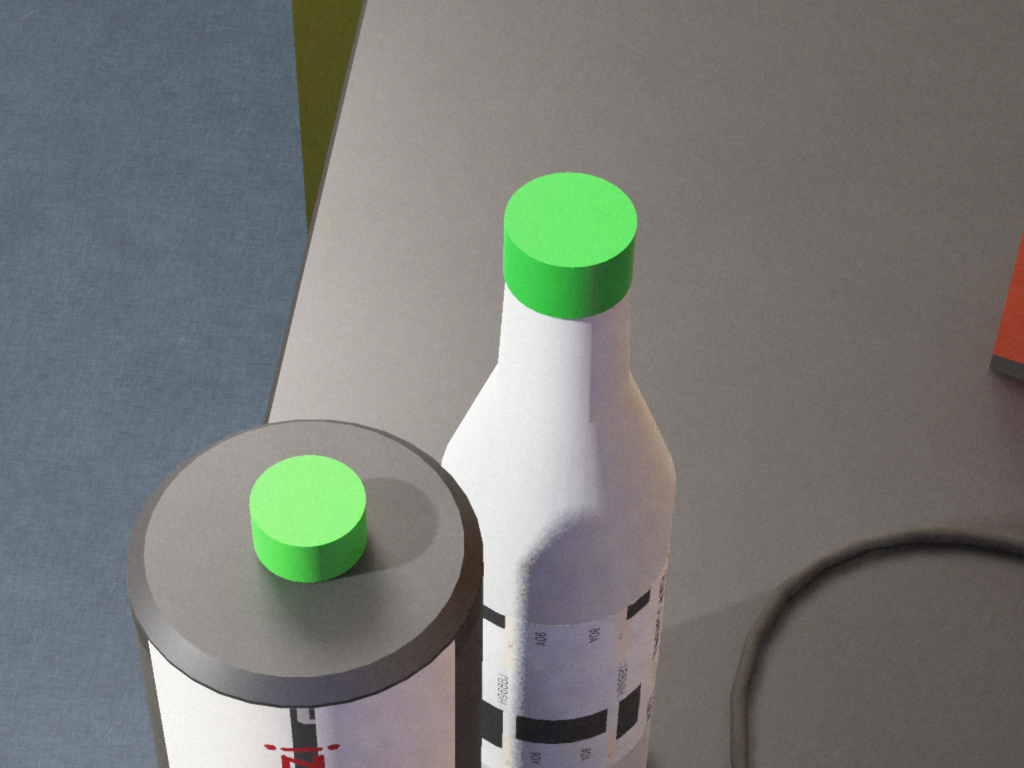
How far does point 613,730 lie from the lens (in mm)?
665

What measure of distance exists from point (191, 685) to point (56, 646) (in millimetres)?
1288

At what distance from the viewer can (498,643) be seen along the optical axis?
24.83 inches

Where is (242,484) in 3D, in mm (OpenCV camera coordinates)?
(-57, 21, 513)

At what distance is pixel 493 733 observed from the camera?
2.179 feet

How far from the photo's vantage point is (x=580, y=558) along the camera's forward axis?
600 millimetres

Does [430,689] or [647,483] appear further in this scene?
[647,483]

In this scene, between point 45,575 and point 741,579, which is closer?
point 741,579

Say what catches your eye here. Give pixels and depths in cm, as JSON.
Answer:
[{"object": "cap", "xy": [309, 518], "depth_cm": 49.1}]

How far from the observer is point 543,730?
25.80 inches

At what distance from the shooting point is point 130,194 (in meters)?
2.042

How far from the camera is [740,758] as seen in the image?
0.722 metres

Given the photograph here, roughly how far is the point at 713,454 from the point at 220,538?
0.327 m

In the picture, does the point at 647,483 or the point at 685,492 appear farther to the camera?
the point at 685,492

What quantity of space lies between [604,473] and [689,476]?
0.693 ft

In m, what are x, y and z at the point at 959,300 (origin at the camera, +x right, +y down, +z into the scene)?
(0.156, -0.029, 0.851)

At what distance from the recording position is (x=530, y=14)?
94.7 centimetres

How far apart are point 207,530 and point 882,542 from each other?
1.074 ft
